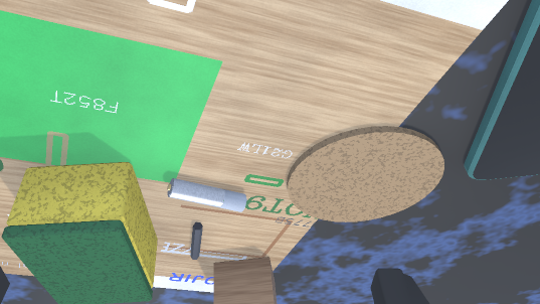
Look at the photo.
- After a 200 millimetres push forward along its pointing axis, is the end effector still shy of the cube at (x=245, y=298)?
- no
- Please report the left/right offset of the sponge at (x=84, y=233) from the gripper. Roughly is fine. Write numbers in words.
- left by fifty-eight millimetres
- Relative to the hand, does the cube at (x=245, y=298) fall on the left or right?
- right
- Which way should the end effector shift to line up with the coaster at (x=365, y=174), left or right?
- right
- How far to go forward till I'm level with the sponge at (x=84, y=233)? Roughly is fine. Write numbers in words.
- sixty-one millimetres
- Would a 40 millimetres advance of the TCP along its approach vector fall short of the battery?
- yes
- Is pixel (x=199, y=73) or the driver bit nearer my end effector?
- pixel (x=199, y=73)
